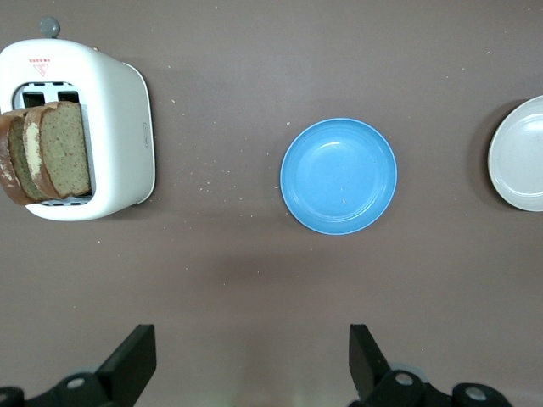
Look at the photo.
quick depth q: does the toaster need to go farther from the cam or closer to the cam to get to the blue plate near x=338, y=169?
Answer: farther
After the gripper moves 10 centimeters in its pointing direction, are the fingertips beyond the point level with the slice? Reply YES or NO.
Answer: NO.
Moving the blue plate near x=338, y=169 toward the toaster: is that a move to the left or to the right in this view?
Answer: left
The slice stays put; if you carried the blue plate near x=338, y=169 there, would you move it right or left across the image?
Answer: left
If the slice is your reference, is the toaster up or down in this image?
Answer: up
